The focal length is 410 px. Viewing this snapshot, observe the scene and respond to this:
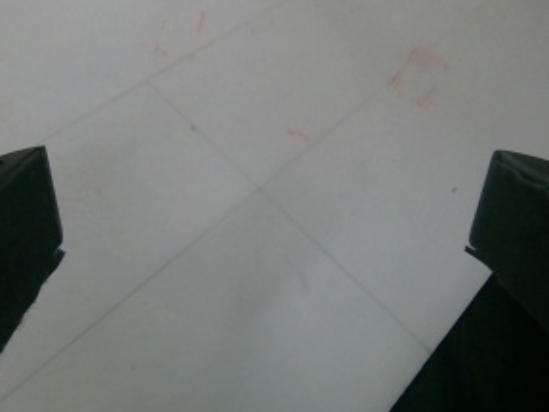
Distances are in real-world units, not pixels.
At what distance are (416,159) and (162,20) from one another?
0.559ft

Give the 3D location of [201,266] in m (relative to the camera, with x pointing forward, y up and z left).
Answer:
(0.180, -0.026, 0.032)

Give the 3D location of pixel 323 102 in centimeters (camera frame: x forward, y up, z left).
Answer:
(23.6, 5.9, -2.7)

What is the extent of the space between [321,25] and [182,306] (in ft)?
0.645

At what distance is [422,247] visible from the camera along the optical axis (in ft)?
0.673

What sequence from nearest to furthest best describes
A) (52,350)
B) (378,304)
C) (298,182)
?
(52,350), (378,304), (298,182)

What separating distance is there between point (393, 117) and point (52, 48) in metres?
0.198

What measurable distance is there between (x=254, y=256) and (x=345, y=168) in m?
0.070

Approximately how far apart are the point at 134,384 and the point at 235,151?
116mm

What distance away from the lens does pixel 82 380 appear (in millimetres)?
151

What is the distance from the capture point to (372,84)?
249mm

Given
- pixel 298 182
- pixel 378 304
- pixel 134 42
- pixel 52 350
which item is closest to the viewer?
pixel 52 350

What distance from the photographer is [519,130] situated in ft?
0.828

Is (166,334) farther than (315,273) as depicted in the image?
No

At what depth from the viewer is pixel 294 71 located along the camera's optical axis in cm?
24.4

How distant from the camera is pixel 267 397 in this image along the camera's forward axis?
0.161 m

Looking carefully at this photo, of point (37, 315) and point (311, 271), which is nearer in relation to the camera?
point (37, 315)

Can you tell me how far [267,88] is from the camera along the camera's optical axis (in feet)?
0.769

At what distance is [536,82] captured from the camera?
0.274 m

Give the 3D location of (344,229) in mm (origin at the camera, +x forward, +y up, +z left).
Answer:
(202, -11, -33)

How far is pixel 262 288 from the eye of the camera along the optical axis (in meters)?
0.180

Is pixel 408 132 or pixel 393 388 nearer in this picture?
pixel 393 388

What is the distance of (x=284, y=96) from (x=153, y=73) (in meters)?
0.075
